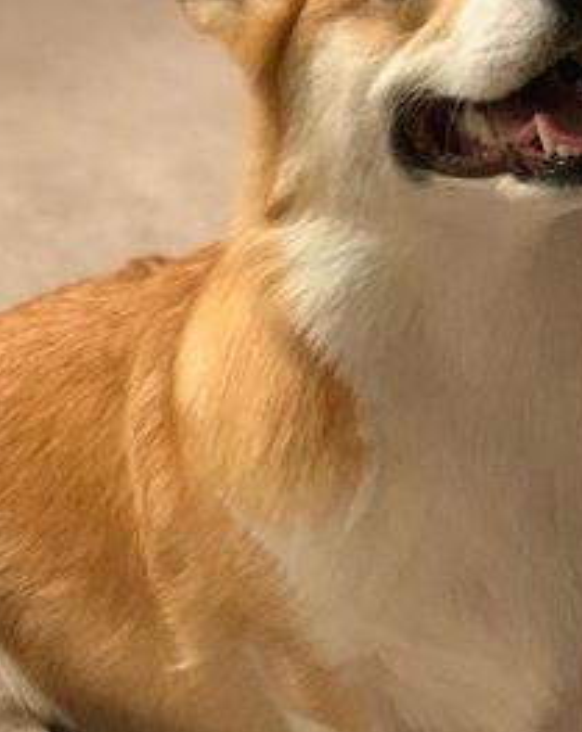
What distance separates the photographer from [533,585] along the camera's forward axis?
1060 millimetres

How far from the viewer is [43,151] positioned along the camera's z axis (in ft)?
7.78

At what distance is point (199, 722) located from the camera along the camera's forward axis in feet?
3.94

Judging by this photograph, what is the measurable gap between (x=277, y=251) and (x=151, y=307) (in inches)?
7.7

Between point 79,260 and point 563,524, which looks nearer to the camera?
point 563,524

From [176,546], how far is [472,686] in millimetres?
177

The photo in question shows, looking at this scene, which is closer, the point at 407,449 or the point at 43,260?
the point at 407,449

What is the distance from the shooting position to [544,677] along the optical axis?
3.54ft

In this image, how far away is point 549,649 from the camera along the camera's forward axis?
1073 mm

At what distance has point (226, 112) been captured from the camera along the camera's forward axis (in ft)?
8.31

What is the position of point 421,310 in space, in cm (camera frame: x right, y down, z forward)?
(6, -3, 104)

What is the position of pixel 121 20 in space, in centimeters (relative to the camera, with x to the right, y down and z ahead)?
(-24, -49, 296)

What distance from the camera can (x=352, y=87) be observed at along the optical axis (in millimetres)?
1022

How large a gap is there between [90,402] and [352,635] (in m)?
0.24

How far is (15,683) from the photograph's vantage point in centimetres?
124

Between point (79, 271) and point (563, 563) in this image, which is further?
point (79, 271)

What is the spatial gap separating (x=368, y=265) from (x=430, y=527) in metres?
0.13

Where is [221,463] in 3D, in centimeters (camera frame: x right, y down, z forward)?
(-4, 5, 109)

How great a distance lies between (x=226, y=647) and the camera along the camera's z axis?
1.14 m

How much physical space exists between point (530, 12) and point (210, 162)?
140 cm

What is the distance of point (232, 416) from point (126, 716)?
241mm
